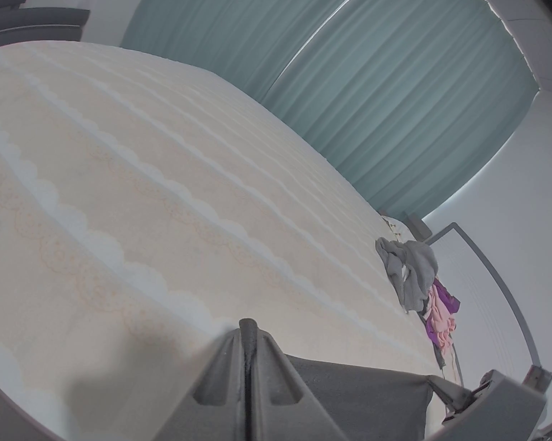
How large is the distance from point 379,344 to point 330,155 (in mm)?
1464

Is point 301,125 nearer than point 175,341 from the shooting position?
No

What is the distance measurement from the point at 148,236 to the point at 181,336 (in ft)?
0.200

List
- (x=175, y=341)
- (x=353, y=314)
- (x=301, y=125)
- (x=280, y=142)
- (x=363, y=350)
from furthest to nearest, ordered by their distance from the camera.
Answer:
(x=301, y=125) → (x=280, y=142) → (x=353, y=314) → (x=363, y=350) → (x=175, y=341)

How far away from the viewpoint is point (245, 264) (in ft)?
0.439

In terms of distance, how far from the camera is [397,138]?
1.286 m

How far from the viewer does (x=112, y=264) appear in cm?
7.0

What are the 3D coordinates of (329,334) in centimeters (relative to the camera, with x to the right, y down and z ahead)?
(4.9, 9.8, 14.5)

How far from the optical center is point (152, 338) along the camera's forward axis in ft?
0.204

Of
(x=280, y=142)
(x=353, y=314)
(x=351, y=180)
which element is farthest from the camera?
(x=351, y=180)

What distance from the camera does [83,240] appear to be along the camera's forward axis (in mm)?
64

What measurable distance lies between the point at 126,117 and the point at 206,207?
0.472ft

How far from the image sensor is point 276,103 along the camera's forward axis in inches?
52.04

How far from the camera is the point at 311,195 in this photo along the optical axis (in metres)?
0.361

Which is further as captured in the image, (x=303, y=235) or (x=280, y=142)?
(x=280, y=142)

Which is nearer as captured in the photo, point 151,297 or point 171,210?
point 151,297

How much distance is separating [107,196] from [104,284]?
0.060 meters

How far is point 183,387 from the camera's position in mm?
56

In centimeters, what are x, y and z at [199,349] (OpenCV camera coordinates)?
(-3.6, 6.4, 7.4)

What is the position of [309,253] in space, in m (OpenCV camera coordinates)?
(0.038, 0.037, 0.209)

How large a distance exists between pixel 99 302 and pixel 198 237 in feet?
0.241

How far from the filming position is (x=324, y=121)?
1.336m

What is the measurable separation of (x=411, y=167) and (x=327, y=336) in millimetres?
1734
